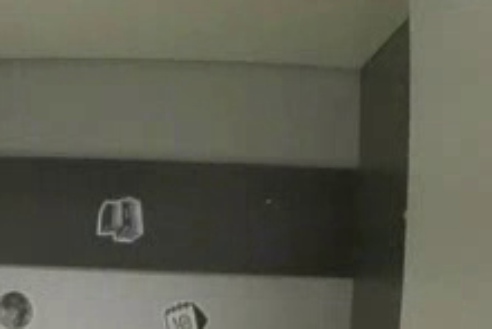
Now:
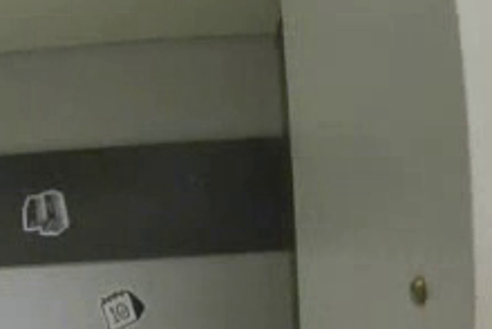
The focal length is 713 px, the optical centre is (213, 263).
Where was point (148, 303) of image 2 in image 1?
[211, 317]
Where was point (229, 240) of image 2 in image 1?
[295, 264]
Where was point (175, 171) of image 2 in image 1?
[250, 190]
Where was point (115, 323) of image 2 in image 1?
out of view
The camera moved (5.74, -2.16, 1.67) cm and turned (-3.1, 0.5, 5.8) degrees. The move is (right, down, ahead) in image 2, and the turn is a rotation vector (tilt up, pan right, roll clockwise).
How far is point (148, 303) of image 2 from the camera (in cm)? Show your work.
Match in image 1: (211, 317)
Lens distortion: too large to triangulate
Depth ≈ 70.5 cm
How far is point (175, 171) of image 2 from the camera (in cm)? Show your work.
Match in image 1: (250, 190)
Lens distortion: too large to triangulate
Depth ≈ 69.4 cm
